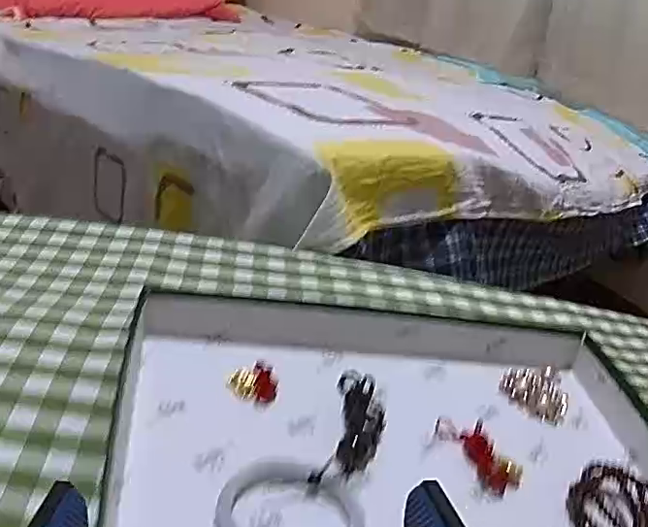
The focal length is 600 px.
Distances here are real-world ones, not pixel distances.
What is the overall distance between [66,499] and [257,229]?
540 millimetres

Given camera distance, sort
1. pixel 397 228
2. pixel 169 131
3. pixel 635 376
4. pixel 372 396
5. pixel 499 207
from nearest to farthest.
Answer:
1. pixel 372 396
2. pixel 635 376
3. pixel 397 228
4. pixel 169 131
5. pixel 499 207

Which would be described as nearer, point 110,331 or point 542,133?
point 110,331

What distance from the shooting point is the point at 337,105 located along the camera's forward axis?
2.701 ft

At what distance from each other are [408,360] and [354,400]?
80 millimetres

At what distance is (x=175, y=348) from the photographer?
0.364 metres

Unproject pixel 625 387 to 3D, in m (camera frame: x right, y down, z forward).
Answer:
(0.214, 0.079, 0.377)

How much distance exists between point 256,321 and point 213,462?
0.380ft

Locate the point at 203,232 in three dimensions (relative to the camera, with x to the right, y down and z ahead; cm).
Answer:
(-14.4, -3.9, 71.1)

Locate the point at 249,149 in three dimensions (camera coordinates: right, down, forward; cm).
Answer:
(-7.8, -12.4, 63.8)

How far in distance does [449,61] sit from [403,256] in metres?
1.476

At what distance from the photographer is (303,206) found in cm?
59.1

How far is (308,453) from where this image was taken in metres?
0.305

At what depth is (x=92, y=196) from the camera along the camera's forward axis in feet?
2.984

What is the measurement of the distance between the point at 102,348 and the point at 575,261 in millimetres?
1085

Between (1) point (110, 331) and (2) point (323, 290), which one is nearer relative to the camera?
(1) point (110, 331)

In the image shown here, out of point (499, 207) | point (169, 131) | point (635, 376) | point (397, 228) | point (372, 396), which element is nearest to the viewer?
point (372, 396)

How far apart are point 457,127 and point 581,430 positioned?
66.1cm

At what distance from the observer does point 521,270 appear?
994 mm

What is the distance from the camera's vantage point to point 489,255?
0.873m

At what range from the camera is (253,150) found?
63.6cm

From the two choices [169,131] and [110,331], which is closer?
[110,331]

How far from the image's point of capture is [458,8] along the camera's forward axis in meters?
1.902
